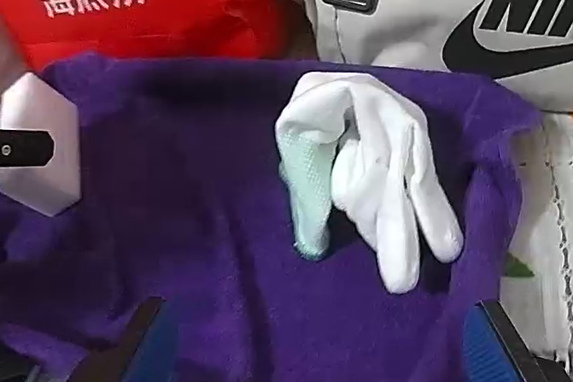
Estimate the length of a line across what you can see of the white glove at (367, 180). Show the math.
Actual size ≈ 9.6 cm
Endpoints: (346, 73), (389, 291)
Size in pixels = √((389 - 346)² + (291 - 73)²) = 222 px
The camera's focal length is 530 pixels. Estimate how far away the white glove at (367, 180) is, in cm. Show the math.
Distance from the camera = focal length × actual size / size in pixels = 530 × 9.6 / 222 = 22.9 cm
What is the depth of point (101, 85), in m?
0.359
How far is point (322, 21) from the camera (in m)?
0.310
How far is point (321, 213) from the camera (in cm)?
24.7
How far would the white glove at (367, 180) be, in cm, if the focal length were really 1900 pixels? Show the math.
Distance from the camera = focal length × actual size / size in pixels = 1900 × 9.6 / 222 = 82.2 cm
